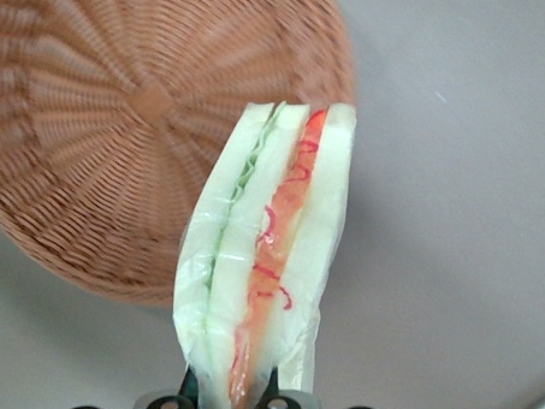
Given the basket seen at <102, 105> and the surface at <129, 345>, return the one farther from the camera.

The surface at <129, 345>.

The surface at <367, 75> closer than the sandwich seen at <270, 237>? Answer yes or no.

No.

Say the depth of the surface at <290, 262>. Answer in cm. Roughly is fine.

14 centimeters.

